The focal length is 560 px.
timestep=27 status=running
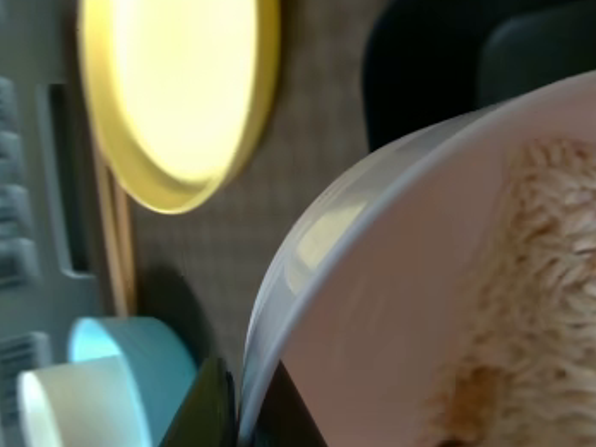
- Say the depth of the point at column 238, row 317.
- 11.6 in
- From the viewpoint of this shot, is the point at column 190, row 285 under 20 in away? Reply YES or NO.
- YES
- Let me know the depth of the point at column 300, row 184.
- 9.5 in
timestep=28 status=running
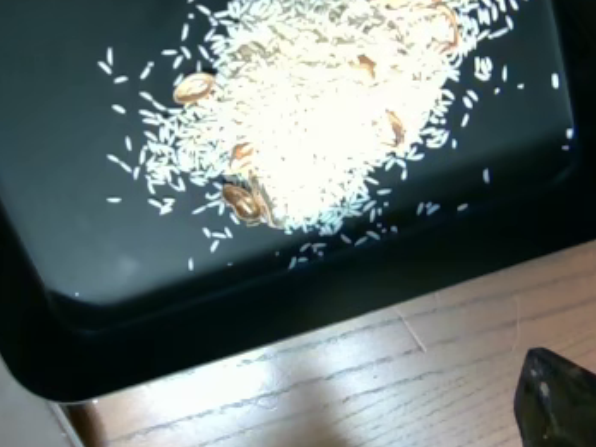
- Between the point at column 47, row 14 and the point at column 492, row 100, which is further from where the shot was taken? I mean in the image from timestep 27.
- the point at column 47, row 14
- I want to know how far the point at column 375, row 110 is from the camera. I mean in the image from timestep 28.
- 9.3 in
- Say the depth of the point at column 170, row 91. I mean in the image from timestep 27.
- 11.8 in
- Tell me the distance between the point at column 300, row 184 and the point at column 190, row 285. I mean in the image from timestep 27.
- 4.8 in
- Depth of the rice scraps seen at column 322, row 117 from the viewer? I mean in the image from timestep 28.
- 9.1 in
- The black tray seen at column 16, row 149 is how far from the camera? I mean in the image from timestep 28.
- 9.0 in
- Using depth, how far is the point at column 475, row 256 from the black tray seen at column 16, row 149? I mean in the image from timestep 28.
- 7.9 in
